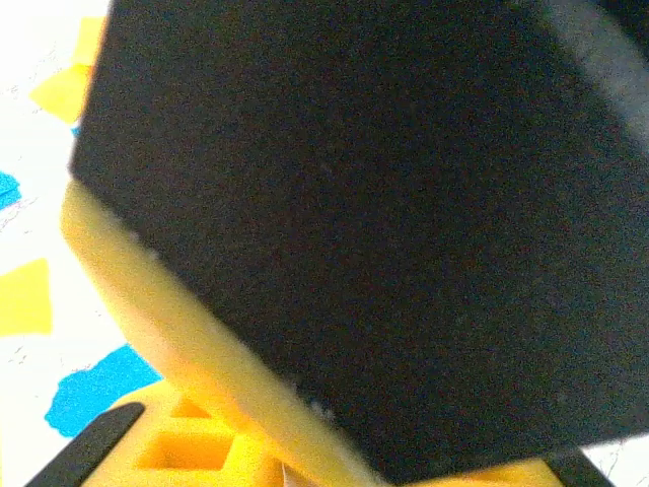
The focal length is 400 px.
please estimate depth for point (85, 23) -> 339 millimetres
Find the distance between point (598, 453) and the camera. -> 209 millimetres
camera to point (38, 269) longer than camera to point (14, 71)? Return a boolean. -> false
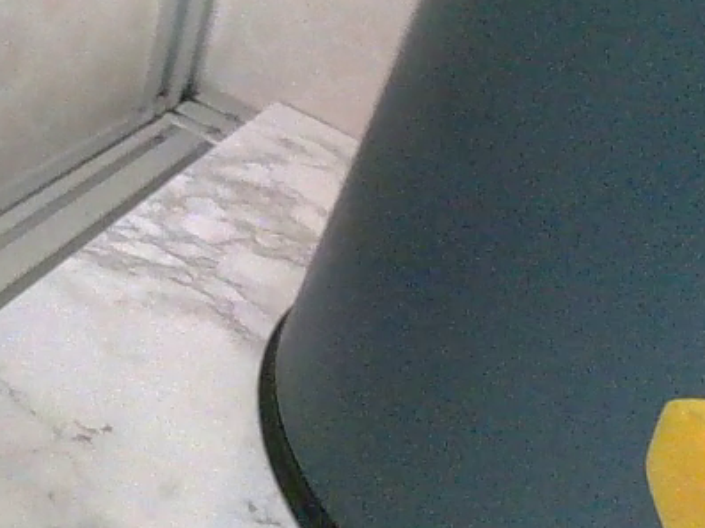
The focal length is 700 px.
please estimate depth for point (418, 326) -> 219 millimetres
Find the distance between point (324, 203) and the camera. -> 460 millimetres
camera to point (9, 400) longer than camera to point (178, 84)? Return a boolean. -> false
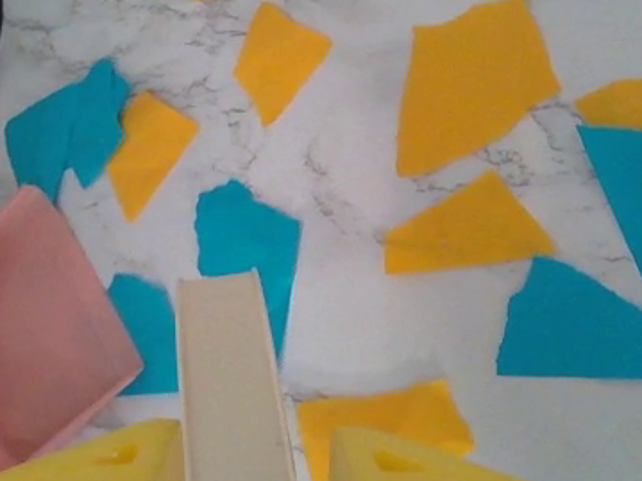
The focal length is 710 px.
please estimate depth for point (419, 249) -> 303 millimetres
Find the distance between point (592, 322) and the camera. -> 269 millimetres
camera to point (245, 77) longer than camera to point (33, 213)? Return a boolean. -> false
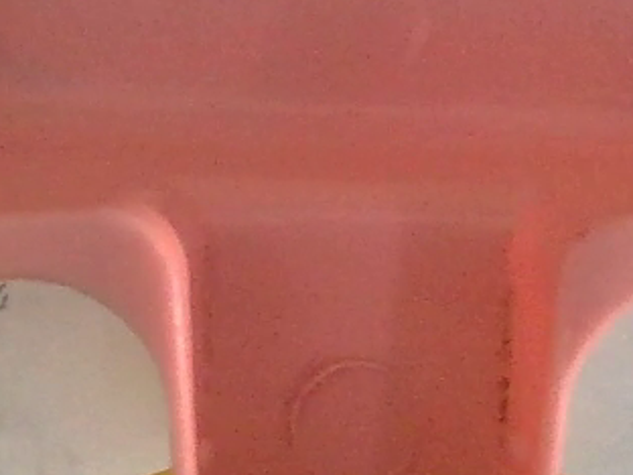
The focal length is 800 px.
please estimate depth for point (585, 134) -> 77 millimetres
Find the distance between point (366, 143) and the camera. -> 73 millimetres
